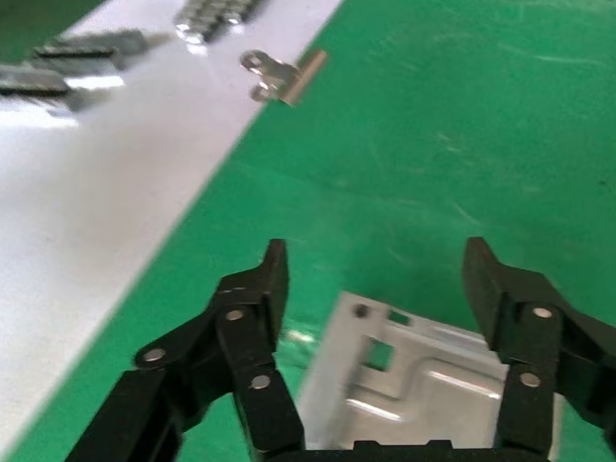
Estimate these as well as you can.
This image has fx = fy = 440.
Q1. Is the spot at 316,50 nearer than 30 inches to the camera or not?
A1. Yes

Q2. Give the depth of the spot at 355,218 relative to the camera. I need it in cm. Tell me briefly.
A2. In camera coordinates, the spot at 355,218 has a depth of 28.4 centimetres.

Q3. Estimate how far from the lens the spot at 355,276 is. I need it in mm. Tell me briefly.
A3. The distance from the camera to the spot at 355,276 is 260 millimetres.

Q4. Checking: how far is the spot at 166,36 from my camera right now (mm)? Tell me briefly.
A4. The spot at 166,36 has a depth from the camera of 624 millimetres.

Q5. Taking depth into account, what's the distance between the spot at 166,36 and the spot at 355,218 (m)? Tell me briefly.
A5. The distance separating the spot at 166,36 and the spot at 355,218 is roughly 0.483 metres.

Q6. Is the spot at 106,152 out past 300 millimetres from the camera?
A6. Yes

